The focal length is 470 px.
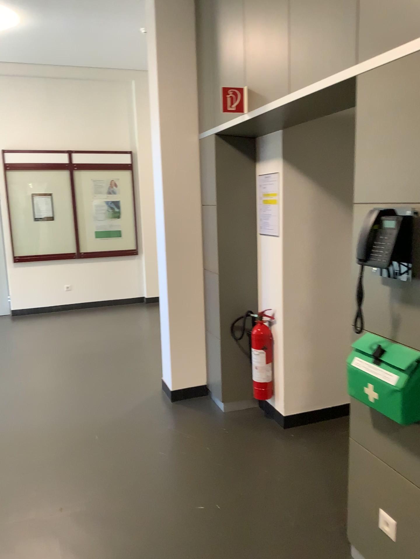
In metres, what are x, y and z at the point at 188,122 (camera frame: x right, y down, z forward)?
(-0.16, -1.15, 3.53)

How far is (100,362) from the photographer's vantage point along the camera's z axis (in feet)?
15.4

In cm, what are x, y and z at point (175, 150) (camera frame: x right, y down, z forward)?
(-26, -94, 358)

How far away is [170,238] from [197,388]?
1.25 meters

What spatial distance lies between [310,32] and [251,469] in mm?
2386

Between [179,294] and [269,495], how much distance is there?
170 centimetres

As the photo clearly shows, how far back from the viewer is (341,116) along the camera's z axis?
298 centimetres

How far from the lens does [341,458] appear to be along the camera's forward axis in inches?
114

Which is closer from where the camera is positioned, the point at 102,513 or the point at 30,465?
the point at 102,513

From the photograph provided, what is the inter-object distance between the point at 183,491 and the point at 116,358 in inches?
94.3

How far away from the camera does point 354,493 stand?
2043 mm

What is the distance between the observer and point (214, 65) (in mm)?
3201

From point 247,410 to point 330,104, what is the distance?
7.54 ft

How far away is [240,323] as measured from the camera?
11.6ft

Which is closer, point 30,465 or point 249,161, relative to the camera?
point 30,465

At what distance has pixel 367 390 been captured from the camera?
1.70m

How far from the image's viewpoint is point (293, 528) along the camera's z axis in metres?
2.31

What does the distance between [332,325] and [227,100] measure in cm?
170

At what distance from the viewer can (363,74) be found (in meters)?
1.78

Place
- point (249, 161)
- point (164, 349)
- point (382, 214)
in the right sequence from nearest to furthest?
point (382, 214)
point (249, 161)
point (164, 349)

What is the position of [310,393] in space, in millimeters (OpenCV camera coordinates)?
(732, 864, 3354)

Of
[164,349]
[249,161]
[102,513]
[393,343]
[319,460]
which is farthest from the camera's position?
[164,349]

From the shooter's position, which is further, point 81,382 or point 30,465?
point 81,382
